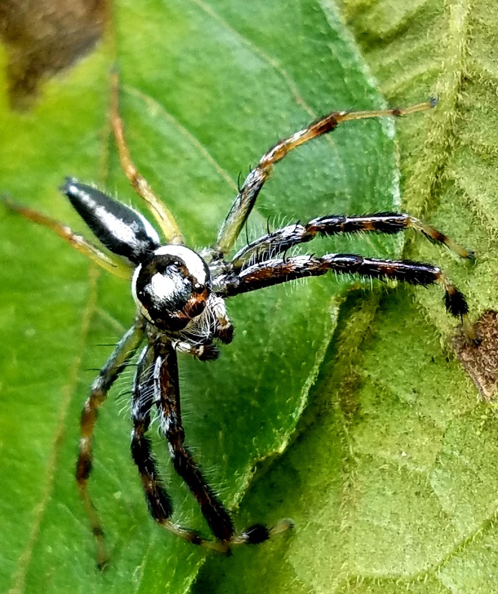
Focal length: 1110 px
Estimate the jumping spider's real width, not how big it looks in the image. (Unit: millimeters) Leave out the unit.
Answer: 16
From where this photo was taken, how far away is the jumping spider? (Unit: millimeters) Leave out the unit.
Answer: 38
